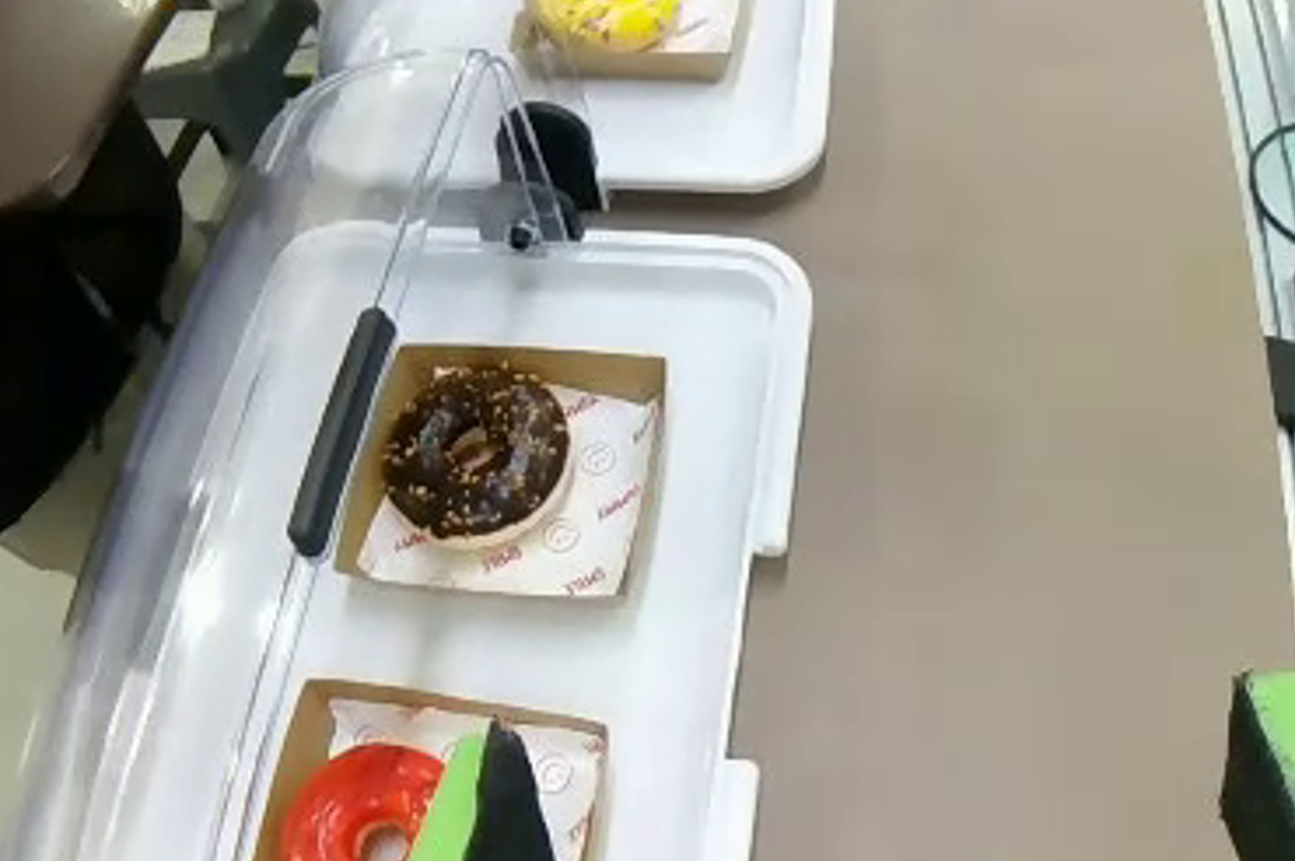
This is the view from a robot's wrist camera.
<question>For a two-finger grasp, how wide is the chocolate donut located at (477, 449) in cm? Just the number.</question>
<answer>9.3</answer>
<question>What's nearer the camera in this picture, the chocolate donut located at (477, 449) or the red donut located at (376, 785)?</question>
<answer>red donut</answer>
